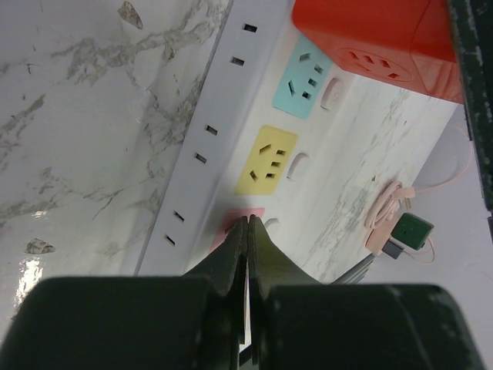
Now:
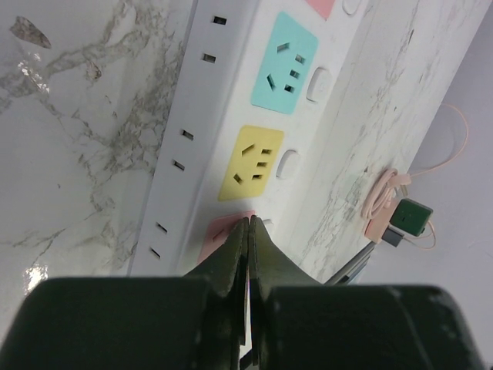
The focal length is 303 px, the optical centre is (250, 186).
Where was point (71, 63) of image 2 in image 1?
[154, 44]
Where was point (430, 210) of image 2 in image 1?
[431, 226]
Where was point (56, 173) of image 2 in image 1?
[126, 137]
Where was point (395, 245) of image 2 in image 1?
[395, 257]
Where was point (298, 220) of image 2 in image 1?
[309, 218]
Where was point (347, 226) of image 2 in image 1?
[351, 233]
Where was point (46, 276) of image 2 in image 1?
[101, 230]
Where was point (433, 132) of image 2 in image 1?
[437, 151]
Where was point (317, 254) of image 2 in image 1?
[321, 257]
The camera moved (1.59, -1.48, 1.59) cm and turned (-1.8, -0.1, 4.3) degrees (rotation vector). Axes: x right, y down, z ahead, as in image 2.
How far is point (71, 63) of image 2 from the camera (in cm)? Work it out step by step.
In image 1: (154, 44)
Lens distortion: small
Corrected for the turn = (154, 44) rotated by (1.8, 0.1, -4.3) degrees = (142, 40)
Parallax in x = 142 - 71 = 71 px
Pixels from centre = 142 - 250 = -108 px
Depth = (focal length * move right - pixels from centre * move ahead) / parallax = (303 * 1.59 - (-108) * 1.59) / 71 = (481.77 - (-171.72)) / 71 = 653.49 / 71 = 9.2 cm
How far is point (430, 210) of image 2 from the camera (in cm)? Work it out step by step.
In image 1: (431, 226)
Lens distortion: small
Corrected for the turn = (431, 226) rotated by (1.8, 0.1, -4.3) degrees = (433, 203)
Parallax in y = 203 - 210 = -7 px, too small to triangulate
Estimated depth ~ 56.7 cm
